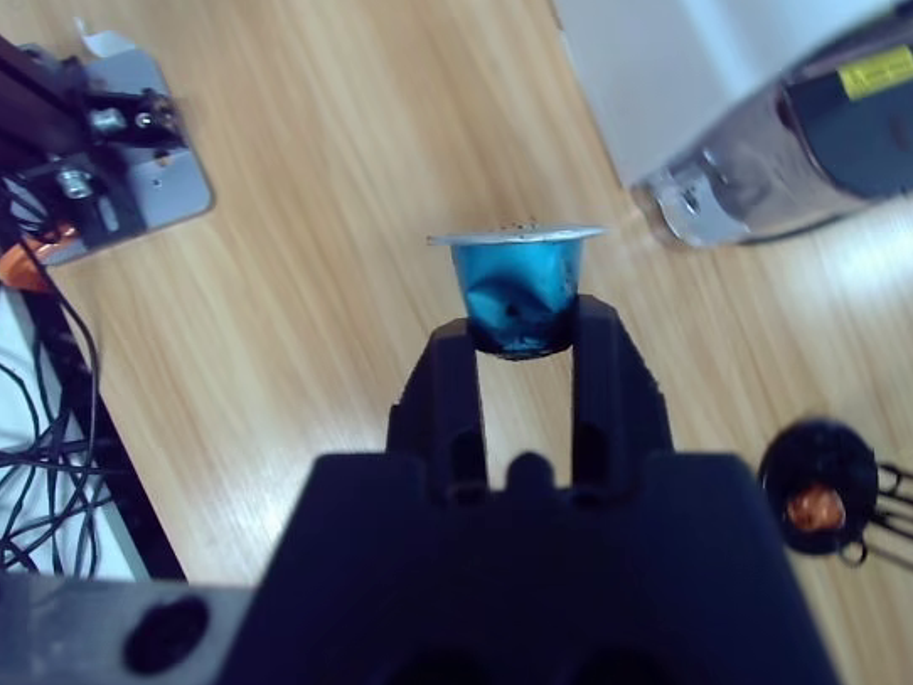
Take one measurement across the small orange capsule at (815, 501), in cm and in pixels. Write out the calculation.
Actual size ≈ 3.4 cm
Opposite edges: (815, 485), (815, 532)
Size in pixels = 532 - 485 = 47 px
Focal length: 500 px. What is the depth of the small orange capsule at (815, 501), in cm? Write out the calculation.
Depth = focal length * actual size / size in pixels = 500 * 3.4 / 47 = 36.2 cm
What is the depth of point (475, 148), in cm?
36.0
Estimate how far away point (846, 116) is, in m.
0.226
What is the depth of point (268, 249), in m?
0.330
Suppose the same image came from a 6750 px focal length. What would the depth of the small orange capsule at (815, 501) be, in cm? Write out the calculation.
Depth = focal length * actual size / size in pixels = 6750 * 3.4 / 47 = 488.3 cm
